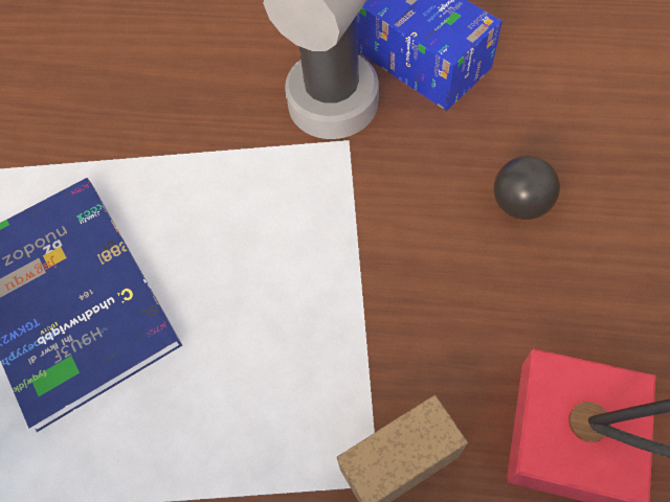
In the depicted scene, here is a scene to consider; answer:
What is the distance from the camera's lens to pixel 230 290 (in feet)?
1.97

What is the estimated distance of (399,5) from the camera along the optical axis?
0.66 m

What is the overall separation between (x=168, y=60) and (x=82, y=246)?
0.24 meters

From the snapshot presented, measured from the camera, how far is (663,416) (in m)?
0.53

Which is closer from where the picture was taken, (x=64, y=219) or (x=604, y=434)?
(x=604, y=434)

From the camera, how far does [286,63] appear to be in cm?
71.6

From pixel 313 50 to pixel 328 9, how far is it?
2.15 inches

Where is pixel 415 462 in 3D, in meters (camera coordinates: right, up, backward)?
(0.055, -0.147, -0.468)

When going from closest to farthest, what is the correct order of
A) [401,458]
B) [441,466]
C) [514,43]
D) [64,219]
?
[401,458] < [441,466] < [64,219] < [514,43]

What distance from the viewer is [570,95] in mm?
678

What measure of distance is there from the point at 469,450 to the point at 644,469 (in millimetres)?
124

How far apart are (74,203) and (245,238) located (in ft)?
0.54

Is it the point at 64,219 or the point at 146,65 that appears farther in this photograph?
the point at 146,65

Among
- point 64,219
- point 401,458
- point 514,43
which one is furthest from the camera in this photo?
point 514,43

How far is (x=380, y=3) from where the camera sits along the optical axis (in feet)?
2.16

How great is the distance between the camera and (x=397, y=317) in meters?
0.58

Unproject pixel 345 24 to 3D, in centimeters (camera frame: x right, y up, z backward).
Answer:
(0.9, 18.1, -54.0)

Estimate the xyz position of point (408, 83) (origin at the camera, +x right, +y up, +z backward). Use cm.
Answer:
(7.5, 17.1, -68.9)

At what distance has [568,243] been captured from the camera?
604 millimetres

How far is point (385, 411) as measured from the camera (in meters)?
0.55

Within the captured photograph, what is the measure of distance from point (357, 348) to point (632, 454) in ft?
0.72

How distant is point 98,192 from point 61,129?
94 millimetres
